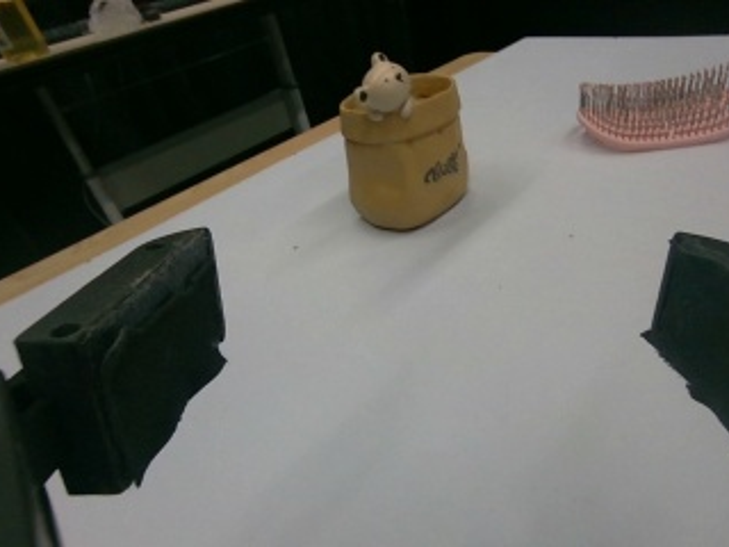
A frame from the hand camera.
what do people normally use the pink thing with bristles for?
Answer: it's normally used for brushing hair.
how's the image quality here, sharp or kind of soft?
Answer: it's kind of soft and a bit blurry.
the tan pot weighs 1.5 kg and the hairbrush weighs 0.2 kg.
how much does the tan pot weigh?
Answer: 1.5 kg
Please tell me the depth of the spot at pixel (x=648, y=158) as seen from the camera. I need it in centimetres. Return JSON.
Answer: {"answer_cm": 33.5}
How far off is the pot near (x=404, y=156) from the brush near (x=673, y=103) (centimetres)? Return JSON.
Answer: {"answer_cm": 22.0}
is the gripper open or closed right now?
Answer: the gripper is open, with a wide gap between its jaws.
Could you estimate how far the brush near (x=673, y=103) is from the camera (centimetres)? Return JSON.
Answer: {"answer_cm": 34.9}
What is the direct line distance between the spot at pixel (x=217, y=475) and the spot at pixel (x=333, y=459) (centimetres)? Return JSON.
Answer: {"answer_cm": 4.8}
